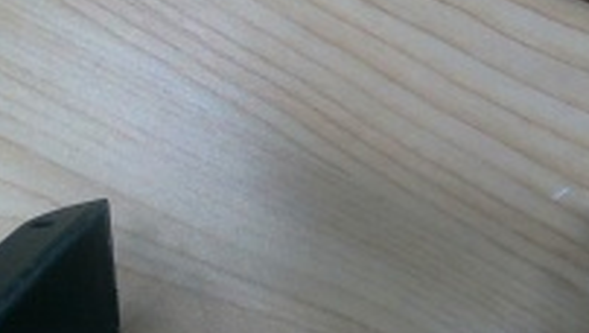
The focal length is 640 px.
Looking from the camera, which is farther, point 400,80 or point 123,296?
point 400,80

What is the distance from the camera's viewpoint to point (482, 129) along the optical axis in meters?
0.12

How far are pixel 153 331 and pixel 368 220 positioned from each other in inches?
1.59

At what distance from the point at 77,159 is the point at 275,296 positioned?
46 millimetres

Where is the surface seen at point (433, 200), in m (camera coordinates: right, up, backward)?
(0.024, -0.006, -0.111)

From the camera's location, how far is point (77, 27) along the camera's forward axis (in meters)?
0.14

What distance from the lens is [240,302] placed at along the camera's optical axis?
10.2cm

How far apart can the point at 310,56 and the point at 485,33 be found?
0.04 m

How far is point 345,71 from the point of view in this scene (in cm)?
12.7

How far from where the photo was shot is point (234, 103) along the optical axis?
12.3cm

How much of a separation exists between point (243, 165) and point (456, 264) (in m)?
0.04

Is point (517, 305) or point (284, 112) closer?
point (517, 305)

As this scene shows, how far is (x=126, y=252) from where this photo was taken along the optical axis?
0.11 metres

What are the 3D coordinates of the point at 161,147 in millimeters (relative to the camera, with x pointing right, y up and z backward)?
(-24, 3, -118)

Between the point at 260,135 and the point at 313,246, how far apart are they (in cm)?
2.5

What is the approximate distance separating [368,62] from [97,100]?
0.05m

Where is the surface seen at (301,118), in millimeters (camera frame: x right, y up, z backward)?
(1, 9, -121)

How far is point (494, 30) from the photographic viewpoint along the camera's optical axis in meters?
0.13

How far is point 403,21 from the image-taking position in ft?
0.44

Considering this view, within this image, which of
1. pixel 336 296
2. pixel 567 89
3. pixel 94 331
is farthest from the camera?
pixel 567 89

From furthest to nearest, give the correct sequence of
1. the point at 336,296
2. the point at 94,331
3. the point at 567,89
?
the point at 567,89, the point at 336,296, the point at 94,331

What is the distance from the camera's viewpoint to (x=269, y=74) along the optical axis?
127mm

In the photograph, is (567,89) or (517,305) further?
(567,89)
